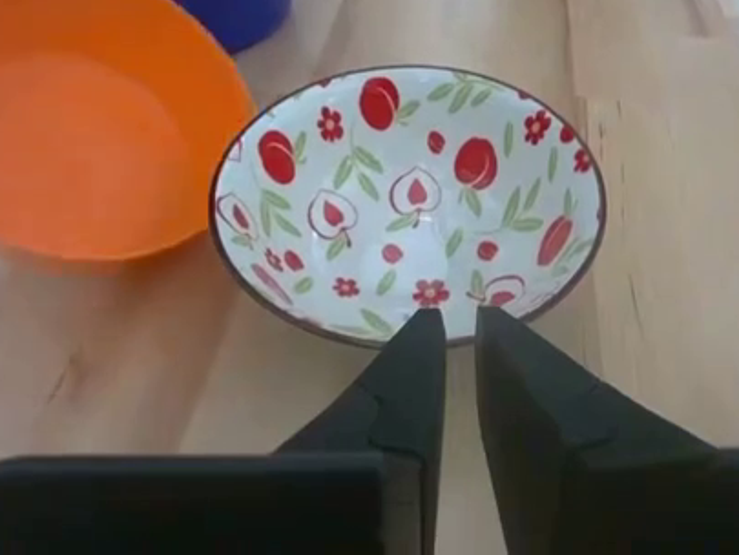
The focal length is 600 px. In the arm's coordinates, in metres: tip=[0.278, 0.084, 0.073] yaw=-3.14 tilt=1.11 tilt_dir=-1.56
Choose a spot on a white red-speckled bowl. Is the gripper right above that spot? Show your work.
White red-speckled bowl: at (409, 199)
Spot straight below the gripper: (453, 502)
Offset right in the picture ≈ -0.013 m
Offset up in the picture ≈ 0.109 m
Picture right, in the arm's axes = (cos(yaw), sin(yaw)) = (cos(-3.14), sin(-3.14)) = (-1.000, -0.002)
Picture up, in the arm's axes = (-sin(yaw), cos(yaw)) = (0.002, -1.000)
Move = offset right × picture right + offset up × picture up = -0.013 × (-1.000, -0.002) + 0.109 × (0.002, -1.000) = (0.013, -0.109) m
Goal = tip + move = (0.278, 0.084) + (0.013, -0.109) = (0.291, -0.025) m
Length of the move = √(0.013² + (-0.109)²) = 0.110 m
Lined up (within 0.02 m)? 0.110 ≥ 0.02, so no
